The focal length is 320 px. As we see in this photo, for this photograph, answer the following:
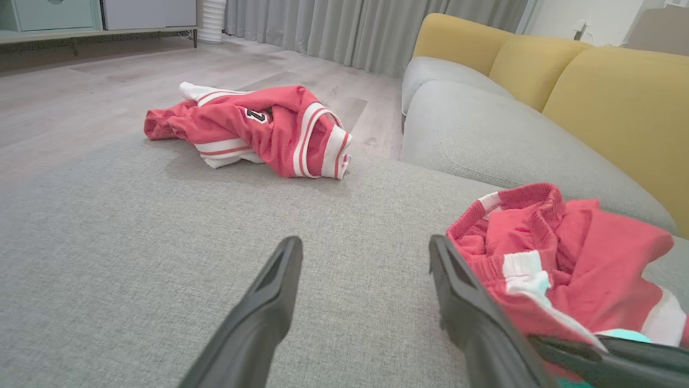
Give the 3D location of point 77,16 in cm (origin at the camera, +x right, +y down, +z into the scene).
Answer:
(-135.4, -90.1, 171.6)

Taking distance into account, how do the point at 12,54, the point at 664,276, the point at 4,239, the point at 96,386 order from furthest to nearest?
the point at 12,54
the point at 664,276
the point at 4,239
the point at 96,386

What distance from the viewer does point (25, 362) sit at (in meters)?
0.160

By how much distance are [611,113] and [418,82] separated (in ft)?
3.050

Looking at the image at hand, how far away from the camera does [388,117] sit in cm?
211.3

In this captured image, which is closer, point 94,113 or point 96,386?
point 96,386

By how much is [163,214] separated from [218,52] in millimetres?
2919

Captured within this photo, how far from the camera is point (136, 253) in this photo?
0.748 ft

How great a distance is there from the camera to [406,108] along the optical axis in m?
1.790

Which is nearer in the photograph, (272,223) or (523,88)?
(272,223)

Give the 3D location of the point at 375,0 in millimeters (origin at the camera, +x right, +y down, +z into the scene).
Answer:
(319, -1947, 3379)

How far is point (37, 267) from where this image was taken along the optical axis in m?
0.207

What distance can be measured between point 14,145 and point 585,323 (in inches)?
56.57

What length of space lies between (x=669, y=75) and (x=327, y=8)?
3.272m

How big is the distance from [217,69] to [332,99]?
2.695 ft

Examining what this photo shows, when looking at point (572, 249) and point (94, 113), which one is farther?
point (94, 113)

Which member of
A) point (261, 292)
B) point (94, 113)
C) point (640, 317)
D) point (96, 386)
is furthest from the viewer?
point (94, 113)

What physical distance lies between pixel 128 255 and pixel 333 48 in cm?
378.2

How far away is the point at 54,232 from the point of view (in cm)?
23.5

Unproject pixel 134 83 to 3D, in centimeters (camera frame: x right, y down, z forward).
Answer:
(-105.1, -55.0, 170.0)

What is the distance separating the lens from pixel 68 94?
1.428m

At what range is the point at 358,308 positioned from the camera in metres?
0.213

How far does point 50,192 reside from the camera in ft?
0.917
